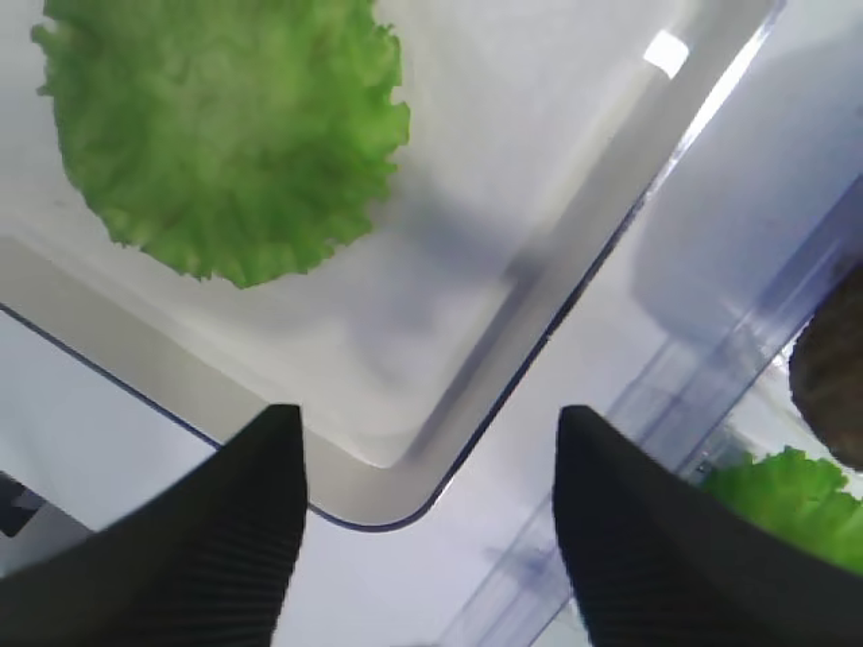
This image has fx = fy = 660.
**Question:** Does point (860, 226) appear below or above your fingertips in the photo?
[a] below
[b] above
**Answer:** [b] above

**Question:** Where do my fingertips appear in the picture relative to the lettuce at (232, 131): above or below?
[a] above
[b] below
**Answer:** [b] below

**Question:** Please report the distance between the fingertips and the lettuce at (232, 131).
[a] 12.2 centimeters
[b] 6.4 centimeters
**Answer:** [a] 12.2 centimeters

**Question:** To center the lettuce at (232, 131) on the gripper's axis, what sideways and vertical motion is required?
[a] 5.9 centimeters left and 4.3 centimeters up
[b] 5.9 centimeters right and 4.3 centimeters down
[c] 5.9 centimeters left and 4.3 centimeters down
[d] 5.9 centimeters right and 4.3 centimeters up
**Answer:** [a] 5.9 centimeters left and 4.3 centimeters up

